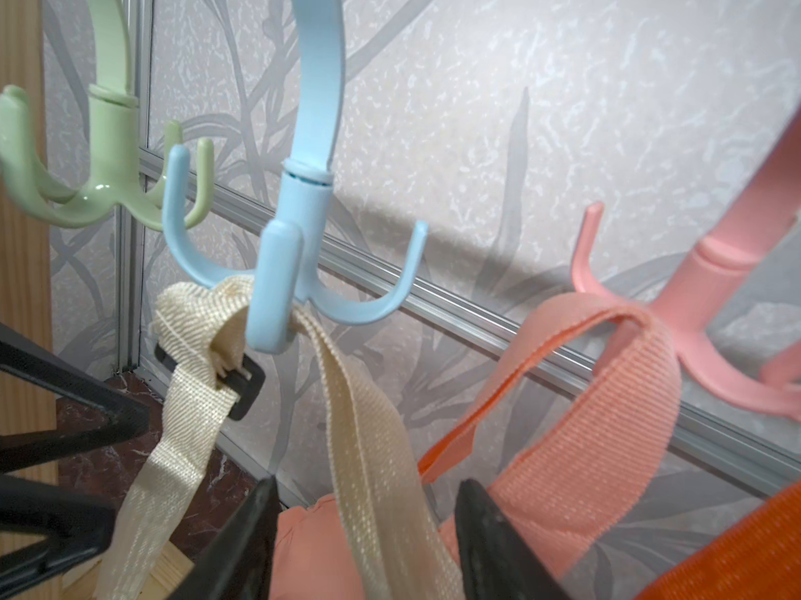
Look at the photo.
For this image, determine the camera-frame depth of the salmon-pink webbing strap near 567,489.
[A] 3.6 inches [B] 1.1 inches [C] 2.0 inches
[A] 3.6 inches
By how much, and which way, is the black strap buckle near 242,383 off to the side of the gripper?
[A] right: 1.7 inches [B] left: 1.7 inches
[B] left: 1.7 inches
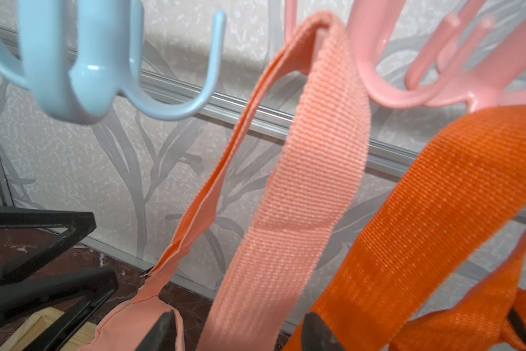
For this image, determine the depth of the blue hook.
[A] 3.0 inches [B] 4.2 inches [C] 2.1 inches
[A] 3.0 inches
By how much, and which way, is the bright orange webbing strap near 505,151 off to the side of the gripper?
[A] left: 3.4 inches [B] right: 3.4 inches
[B] right: 3.4 inches
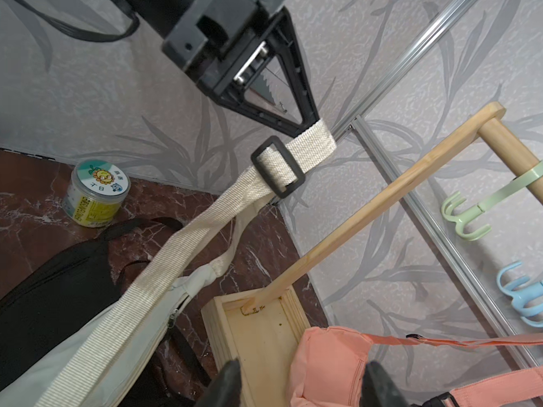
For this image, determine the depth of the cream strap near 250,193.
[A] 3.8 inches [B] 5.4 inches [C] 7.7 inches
[C] 7.7 inches
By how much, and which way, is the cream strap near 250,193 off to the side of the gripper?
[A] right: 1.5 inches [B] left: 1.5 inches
[B] left: 1.5 inches
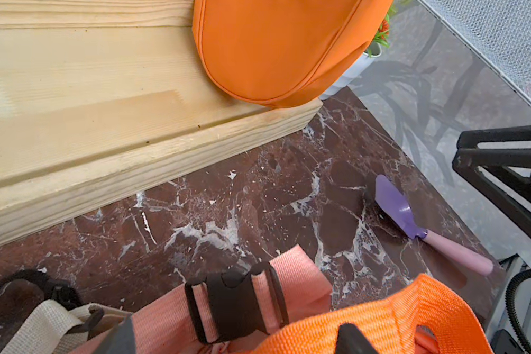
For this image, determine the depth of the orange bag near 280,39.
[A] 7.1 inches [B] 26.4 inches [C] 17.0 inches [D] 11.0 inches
[C] 17.0 inches
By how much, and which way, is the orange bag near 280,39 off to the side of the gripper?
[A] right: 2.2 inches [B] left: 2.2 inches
[A] right: 2.2 inches
